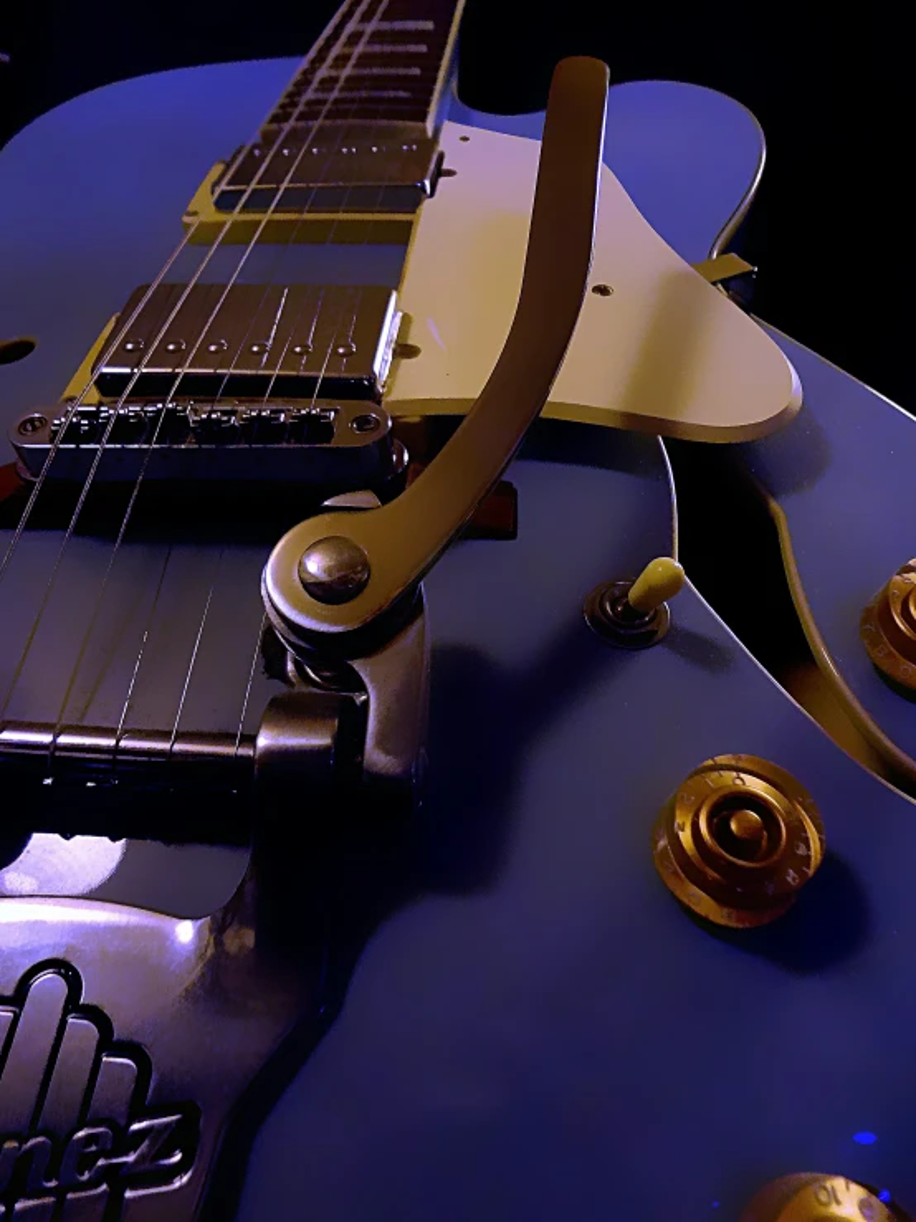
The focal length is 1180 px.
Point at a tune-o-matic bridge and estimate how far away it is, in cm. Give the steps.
Location: (215, 442)
Edges: (10, 439), (400, 448)
Apparent span = √((400 − 10)² + (448 − 439)²) = 390 px
True span ≈ 9.0 cm
Distance from the camera = focal length × true span / apparent span = 1180 × 9.0 / 390 = 27.2 cm
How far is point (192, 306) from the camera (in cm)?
31.0
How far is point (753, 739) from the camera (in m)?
0.243
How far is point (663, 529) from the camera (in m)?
0.278
